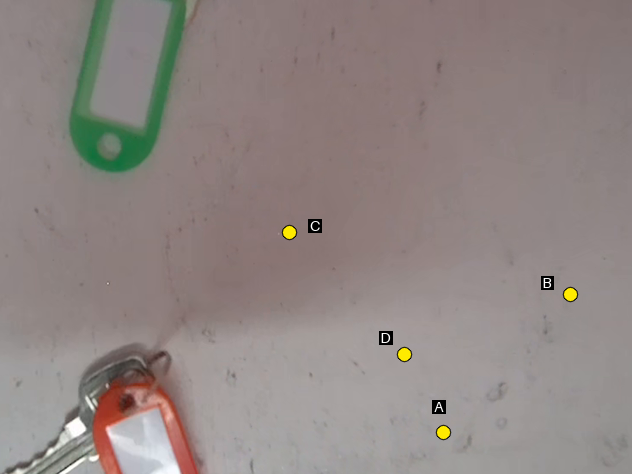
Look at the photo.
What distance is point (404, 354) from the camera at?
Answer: 6.7 inches
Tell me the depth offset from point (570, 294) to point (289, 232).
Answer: -1.2 inches
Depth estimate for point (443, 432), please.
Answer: 6.9 inches
